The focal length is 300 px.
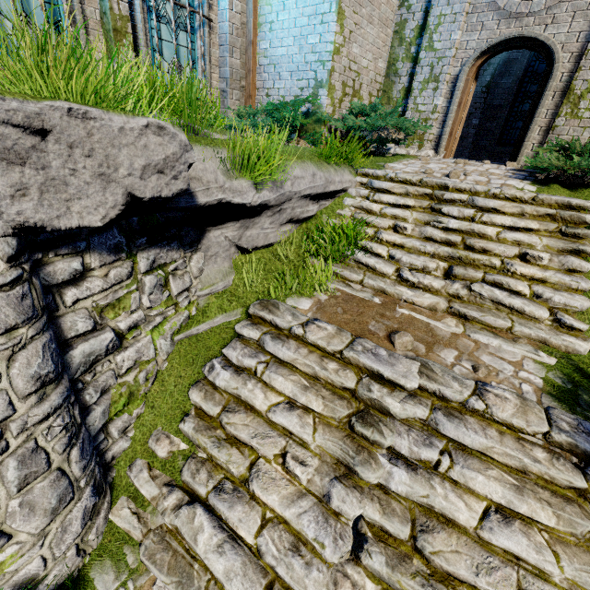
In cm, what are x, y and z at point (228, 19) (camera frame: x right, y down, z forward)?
(-174, -718, 770)

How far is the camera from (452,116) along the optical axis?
337 inches

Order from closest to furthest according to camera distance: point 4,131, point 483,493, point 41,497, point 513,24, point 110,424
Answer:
point 4,131 → point 41,497 → point 483,493 → point 110,424 → point 513,24

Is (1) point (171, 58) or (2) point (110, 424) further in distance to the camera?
(1) point (171, 58)

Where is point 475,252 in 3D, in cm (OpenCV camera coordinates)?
(321, -76, 526)

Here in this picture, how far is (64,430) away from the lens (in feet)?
9.35

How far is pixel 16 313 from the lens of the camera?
7.97 ft

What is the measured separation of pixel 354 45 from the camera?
7969 millimetres

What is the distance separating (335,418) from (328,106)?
8.07 m

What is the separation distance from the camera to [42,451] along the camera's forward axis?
105 inches

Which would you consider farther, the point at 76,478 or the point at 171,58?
the point at 171,58

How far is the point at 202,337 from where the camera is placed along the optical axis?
4625 mm

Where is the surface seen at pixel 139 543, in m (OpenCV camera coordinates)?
(-1.67, 2.68, 3.18)

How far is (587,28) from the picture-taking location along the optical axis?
660cm

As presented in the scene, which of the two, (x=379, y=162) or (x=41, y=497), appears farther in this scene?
(x=379, y=162)

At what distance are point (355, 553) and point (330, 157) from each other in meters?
6.55

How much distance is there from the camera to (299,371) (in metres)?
4.02

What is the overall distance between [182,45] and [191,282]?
693cm

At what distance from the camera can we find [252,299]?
5148 mm

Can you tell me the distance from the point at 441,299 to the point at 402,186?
2.93 metres

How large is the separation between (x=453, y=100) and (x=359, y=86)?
2.68m

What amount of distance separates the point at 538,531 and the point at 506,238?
4.27 metres

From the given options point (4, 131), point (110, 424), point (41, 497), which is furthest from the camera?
point (110, 424)
